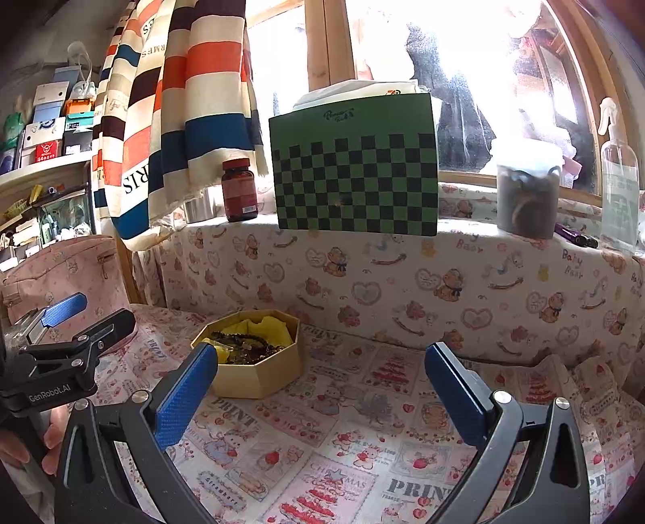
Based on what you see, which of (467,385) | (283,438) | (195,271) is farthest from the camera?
(195,271)

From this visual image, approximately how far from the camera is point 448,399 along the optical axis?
7.7 cm

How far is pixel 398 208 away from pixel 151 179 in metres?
0.382

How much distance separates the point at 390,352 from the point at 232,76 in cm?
46.3

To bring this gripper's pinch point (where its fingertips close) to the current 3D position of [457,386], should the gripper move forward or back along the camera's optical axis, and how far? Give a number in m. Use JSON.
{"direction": "back", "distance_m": 0.056}

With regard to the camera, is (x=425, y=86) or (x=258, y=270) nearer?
(x=258, y=270)

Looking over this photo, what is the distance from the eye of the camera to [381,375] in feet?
0.791

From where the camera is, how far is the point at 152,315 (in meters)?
0.398

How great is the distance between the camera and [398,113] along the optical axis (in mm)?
178

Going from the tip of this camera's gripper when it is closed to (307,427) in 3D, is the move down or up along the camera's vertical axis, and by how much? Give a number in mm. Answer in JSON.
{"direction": "down", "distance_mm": 96}

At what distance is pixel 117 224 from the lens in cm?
43.5

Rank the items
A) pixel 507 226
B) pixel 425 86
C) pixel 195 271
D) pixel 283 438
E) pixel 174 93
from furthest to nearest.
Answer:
1. pixel 425 86
2. pixel 195 271
3. pixel 174 93
4. pixel 507 226
5. pixel 283 438

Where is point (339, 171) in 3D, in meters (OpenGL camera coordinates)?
(0.016, 0.098, -0.226)

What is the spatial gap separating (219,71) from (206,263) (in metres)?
0.336

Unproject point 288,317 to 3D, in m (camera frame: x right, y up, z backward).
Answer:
(-0.040, -0.054, -0.289)

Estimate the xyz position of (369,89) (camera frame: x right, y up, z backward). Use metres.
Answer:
(0.049, 0.194, -0.208)

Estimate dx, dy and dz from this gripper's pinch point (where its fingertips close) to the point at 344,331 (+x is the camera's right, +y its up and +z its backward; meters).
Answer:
(0.029, -0.044, -0.195)

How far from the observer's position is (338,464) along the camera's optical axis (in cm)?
14.5

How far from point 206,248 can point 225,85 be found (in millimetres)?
281

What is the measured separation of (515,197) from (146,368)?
476 millimetres

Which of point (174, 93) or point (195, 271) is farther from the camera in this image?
point (195, 271)

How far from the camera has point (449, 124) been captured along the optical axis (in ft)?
1.889

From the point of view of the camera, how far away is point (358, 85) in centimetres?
21.7

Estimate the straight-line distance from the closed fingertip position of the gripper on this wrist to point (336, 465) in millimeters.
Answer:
110

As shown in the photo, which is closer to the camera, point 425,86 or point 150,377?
point 150,377

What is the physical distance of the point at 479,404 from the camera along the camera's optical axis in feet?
0.198

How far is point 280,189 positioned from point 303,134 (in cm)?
6.7
